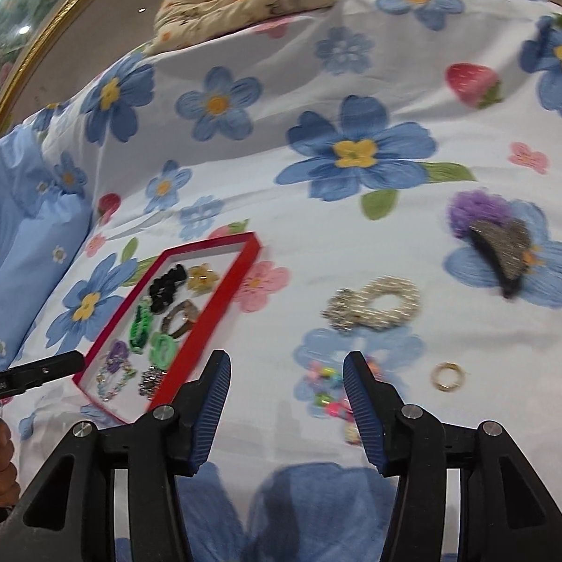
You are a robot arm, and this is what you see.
- Relative position in the image: is the pearl scrunchie seen at (376, 310) right or left of the red-rimmed box seen at (208, 303)?
- Right
- In the picture, would the red-rimmed box seen at (208, 303) be moved right or left to get to the dark glitter clip?
- Right
- As the frame is displayed, does the pearl scrunchie seen at (376, 310) sit down or up from the purple scrunchie seen at (472, 208)?
- Down
- I need the pearl scrunchie seen at (376, 310) at the purple scrunchie seen at (472, 208). Do I move it left or right in the picture?
- Right
- In image coordinates, must the purple scrunchie seen at (472, 208) move up or down to reach the red-rimmed box seen at (208, 303)?
- Down
- With respect to the camera, is the red-rimmed box seen at (208, 303) moved farther or closer when it's brought to the dark glitter clip?
- Closer
